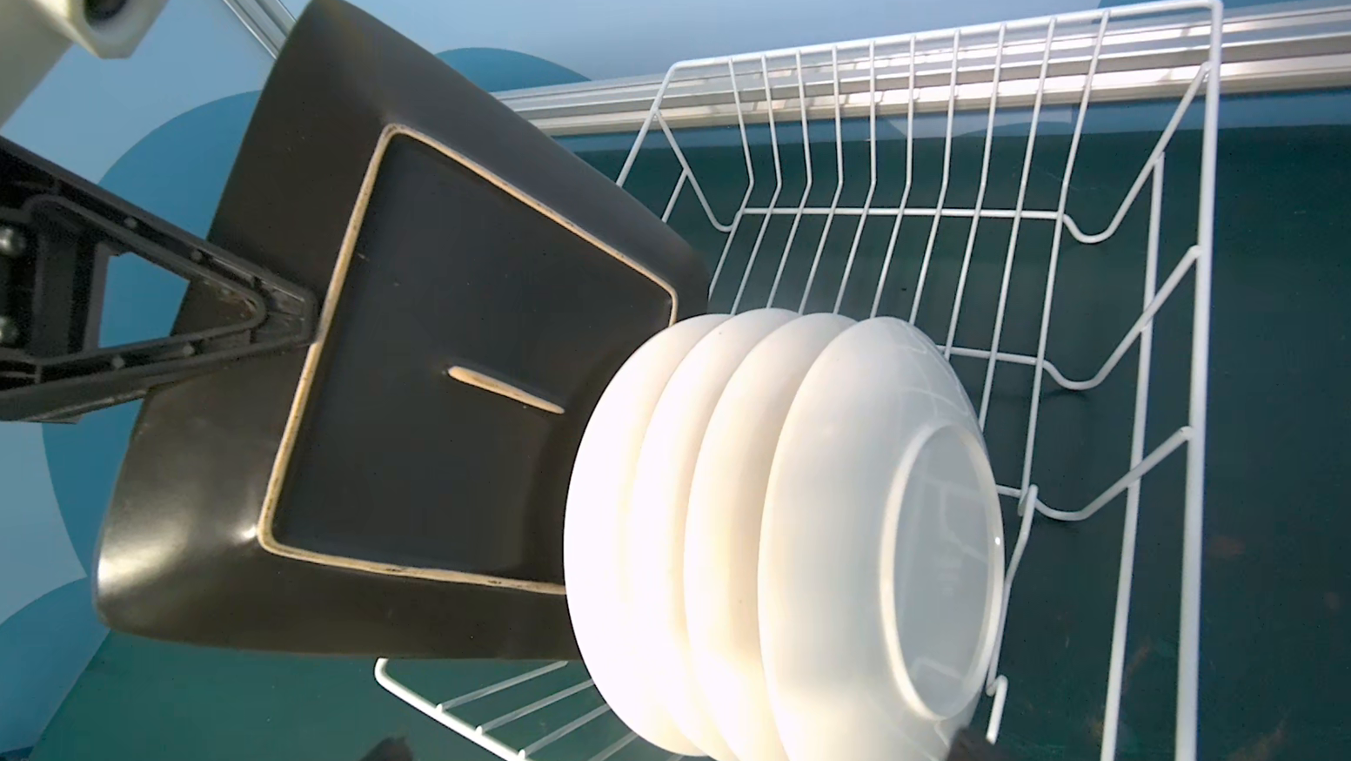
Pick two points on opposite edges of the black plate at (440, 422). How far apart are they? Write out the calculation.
Actual size ≈ 19.5 cm
Opposite edges: (313, 654), (515, 113)
Apparent size = √((515 - 313)² + (654 - 113)²) = 577 px
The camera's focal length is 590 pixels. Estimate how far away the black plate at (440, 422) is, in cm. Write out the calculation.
Depth = focal length · actual size / apparent size = 590 · 19.5 / 577 = 19.9 cm
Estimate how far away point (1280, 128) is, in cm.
38.1
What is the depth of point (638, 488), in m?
0.22
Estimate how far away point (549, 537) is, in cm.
23.6
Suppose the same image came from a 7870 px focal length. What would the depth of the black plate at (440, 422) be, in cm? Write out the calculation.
Depth = focal length · actual size / apparent size = 7870 · 19.5 / 577 = 266.0 cm
